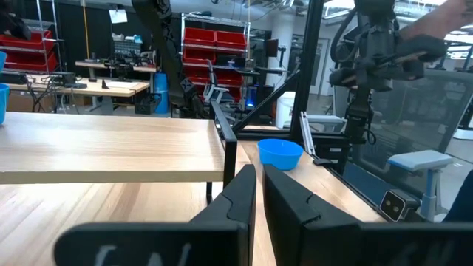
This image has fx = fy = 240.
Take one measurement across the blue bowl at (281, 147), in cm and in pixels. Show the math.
Physical size ≈ 10.3 cm
Opposite edges: (258, 149), (299, 159)
Apparent size = √((299 - 258)² + (159 - 149)²) = 42 px
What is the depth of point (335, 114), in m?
1.50
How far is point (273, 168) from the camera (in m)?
0.10
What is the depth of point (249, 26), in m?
4.18
